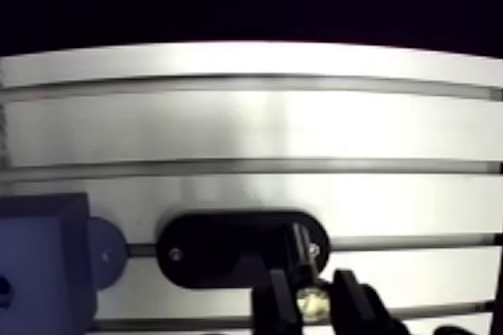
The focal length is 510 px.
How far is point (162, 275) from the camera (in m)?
0.314
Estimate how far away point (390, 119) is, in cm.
29.5
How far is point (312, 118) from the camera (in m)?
0.294
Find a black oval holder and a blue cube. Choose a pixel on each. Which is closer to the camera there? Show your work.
Black oval holder: pixel (219, 247), depth ~ 29.8 cm
Blue cube: pixel (6, 284), depth ~ 25.0 cm
Compare the depths: 25.0 < 29.8
Closer to the camera: blue cube
